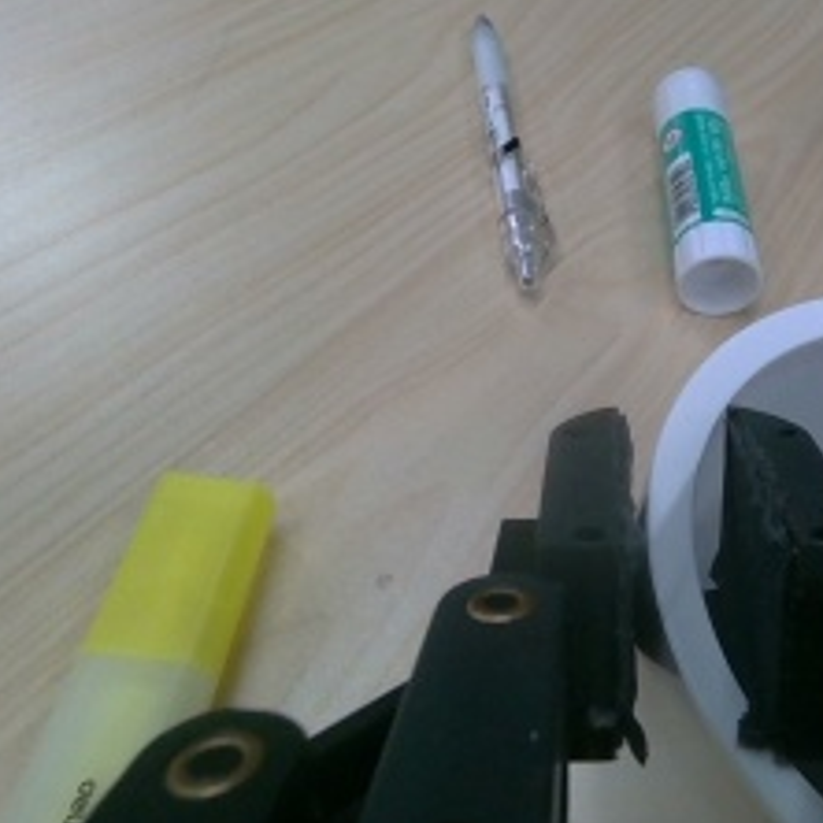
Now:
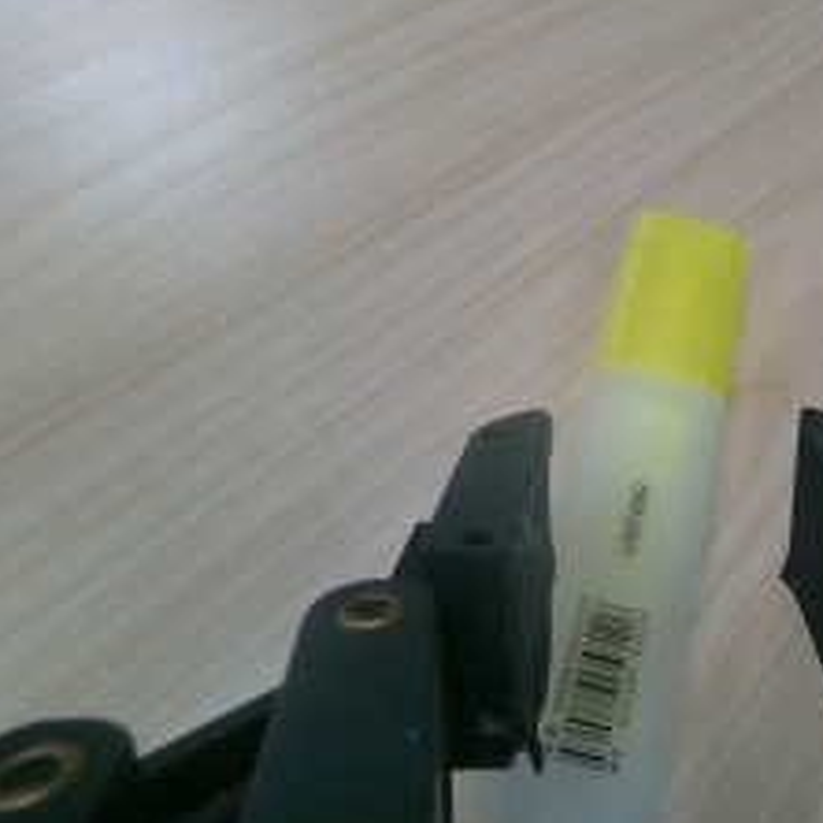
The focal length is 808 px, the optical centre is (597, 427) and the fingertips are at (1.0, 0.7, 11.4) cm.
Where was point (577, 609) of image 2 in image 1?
out of view
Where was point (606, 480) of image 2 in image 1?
[52, 785]
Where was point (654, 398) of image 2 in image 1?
[128, 682]
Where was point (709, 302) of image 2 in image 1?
[213, 564]
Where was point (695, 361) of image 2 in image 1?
[182, 632]
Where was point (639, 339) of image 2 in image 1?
[130, 619]
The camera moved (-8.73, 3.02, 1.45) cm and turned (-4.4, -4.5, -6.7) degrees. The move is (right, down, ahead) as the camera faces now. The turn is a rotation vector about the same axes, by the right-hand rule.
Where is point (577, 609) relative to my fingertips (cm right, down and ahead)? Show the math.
Match in image 1: out of view, so can't triangulate
Estimated depth ≈ 12.0 cm
Right of the camera = (x - centre x) · depth / focal length = (577 - 597) · 12.0 / 808 = -0.3 cm
Down from the camera = (y - centre y) · depth / focal length = (609 - 427) · 12.0 / 808 = 2.7 cm
Offset = (right, down, depth) - fingertips = (-0.3, 2.7, 12.0) - (1.0, 0.7, 11.4) = (-1.3, 2.0, 0.6) cm
Is that point where the fingertips would close? no
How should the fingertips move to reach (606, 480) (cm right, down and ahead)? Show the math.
Match in image 1: (52, 785)
Lens distortion: small
Without the rotation = (52, 785) rotated by (4.4, 4.5, 6.7) degrees = (121, 641)
Disparity in x = 121 - 606 = -485 px
Pixels from centre = 121 - 597 = -476 px
Depth = (focal length · move right - pixels from centre · move ahead) / disparity = (808 · (-8.73) - (-476) · 1.45) / (-485) = (-7053.84 - (-690.2)) / (-485) = -6363.64 / (-485) = 13.1 cm
Right of the camera = (x - centre x) · depth / focal length = (606 - 597) · 13.1 / 808 = 0.1 cm
Down from the camera = (y - centre y) · depth / focal length = (480 - 427) · 13.1 / 808 = 0.9 cm
Offset = (right, down, depth) - fingertips = (0.1, 0.9, 13.1) - (1.0, 0.7, 11.4) = (-0.9, 0.2, 1.7) cm
Is that point where the fingertips would close? no
